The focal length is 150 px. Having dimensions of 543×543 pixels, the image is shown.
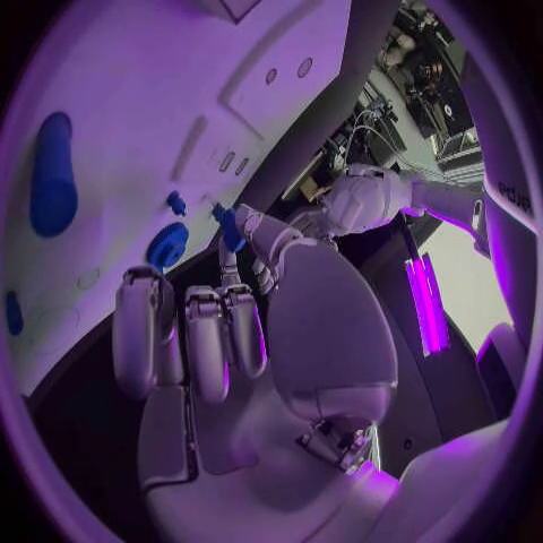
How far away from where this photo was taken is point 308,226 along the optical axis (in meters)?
0.267

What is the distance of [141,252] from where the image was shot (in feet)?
0.458

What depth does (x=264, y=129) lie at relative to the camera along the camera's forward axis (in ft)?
0.513

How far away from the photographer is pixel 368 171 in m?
0.225

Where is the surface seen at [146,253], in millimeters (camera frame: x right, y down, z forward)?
(-146, -17, 150)

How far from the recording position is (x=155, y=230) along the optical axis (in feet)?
0.456

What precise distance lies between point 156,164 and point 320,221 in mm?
243

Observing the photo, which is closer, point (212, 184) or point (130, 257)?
point (130, 257)

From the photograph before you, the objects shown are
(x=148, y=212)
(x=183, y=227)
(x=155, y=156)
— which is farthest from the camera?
(x=183, y=227)

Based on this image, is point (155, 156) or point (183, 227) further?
point (183, 227)

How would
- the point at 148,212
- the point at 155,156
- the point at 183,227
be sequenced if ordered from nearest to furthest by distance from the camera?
the point at 155,156 → the point at 148,212 → the point at 183,227

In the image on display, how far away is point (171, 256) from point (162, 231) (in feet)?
0.095

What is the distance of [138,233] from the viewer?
0.382ft

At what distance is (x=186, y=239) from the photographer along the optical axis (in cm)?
18.8

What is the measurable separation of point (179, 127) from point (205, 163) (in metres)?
0.046

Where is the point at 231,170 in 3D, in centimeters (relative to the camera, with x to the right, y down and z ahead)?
(-4.5, -10.2, 17.3)

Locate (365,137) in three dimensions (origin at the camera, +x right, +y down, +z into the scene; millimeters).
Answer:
(446, -483, 497)

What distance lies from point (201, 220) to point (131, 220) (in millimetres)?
130

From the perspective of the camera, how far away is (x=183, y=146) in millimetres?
96

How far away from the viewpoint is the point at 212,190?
0.186 meters

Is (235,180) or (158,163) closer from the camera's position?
(158,163)

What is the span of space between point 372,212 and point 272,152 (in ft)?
0.638

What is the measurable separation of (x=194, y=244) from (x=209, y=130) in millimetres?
199
